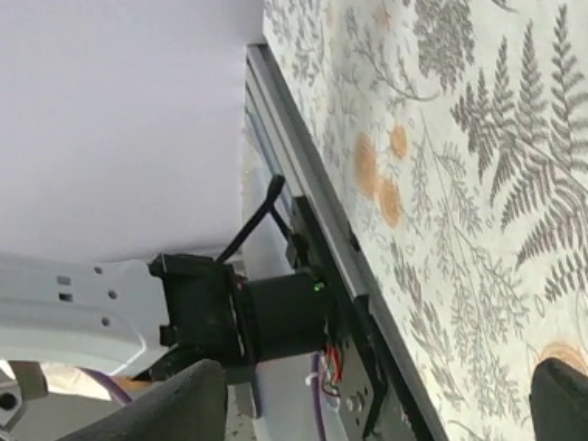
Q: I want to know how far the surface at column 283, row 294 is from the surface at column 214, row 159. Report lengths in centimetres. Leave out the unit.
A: 33.0
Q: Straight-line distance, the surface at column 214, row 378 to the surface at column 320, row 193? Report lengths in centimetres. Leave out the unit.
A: 40.1
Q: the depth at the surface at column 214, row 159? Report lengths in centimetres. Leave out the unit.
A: 78.8
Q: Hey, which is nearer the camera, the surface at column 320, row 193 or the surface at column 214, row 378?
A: surface at column 214, row 378
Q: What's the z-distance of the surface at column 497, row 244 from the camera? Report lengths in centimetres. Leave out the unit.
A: 28.1
